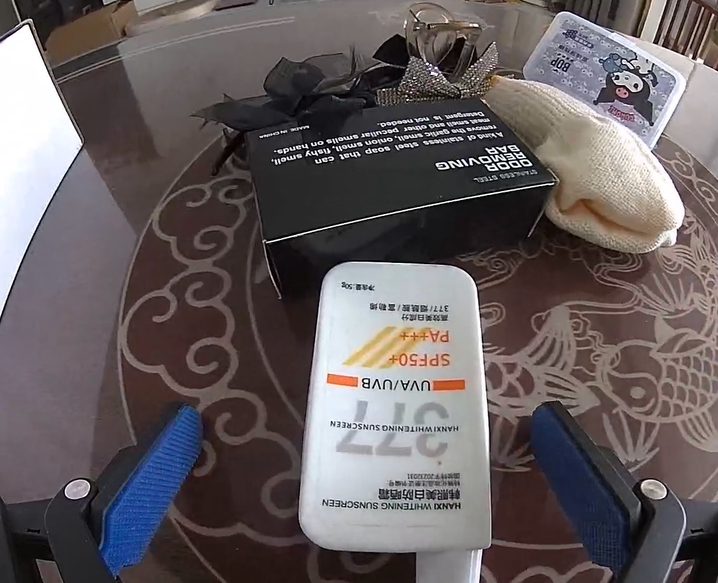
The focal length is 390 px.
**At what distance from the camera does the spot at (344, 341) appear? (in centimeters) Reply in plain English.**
The distance from the camera to the spot at (344, 341) is 10.6cm.

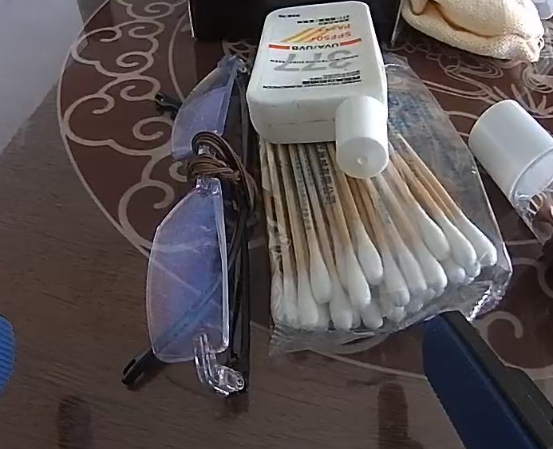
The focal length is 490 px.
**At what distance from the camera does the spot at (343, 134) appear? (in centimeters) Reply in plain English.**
The distance from the camera to the spot at (343, 134) is 14.4cm.

